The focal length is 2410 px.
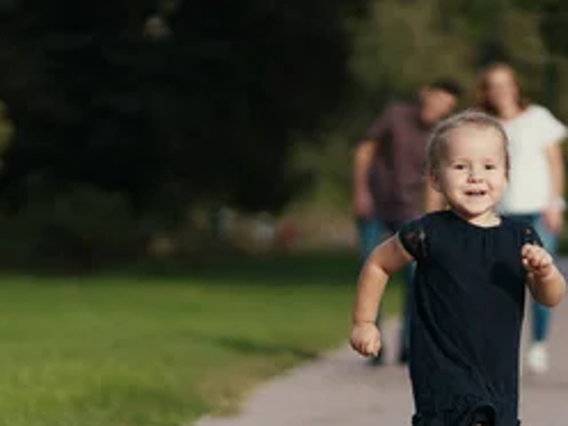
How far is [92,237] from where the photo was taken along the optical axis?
153 feet

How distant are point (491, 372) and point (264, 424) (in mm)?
6284

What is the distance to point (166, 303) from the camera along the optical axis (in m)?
30.6

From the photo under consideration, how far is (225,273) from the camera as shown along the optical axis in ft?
153

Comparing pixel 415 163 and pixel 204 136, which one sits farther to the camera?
pixel 204 136

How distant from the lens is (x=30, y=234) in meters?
46.0

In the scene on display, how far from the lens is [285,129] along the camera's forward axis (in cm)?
4674

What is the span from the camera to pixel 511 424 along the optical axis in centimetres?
743

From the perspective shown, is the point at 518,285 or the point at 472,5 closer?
the point at 518,285

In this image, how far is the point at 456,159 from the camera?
7348 mm

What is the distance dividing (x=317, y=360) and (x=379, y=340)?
1196 centimetres

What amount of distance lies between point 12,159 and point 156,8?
3.93 metres

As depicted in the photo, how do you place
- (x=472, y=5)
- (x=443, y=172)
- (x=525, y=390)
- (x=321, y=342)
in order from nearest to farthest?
(x=443, y=172) < (x=525, y=390) < (x=321, y=342) < (x=472, y=5)

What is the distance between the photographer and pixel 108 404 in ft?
46.6

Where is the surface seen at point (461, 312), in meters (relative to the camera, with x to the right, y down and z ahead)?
(0.55, 0.31, 7.40)

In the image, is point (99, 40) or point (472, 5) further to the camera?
point (99, 40)

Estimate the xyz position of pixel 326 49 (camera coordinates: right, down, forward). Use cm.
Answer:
(80, -306, 4527)

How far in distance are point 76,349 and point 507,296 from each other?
12.2m

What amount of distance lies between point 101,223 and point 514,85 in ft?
103

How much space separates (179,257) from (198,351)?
3784cm

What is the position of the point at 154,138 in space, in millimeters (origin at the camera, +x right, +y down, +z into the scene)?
(-2392, -1376, 44966)

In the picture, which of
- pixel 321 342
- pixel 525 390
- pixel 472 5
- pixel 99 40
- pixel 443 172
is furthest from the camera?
pixel 99 40

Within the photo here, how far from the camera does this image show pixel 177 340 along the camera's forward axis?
21.2 metres
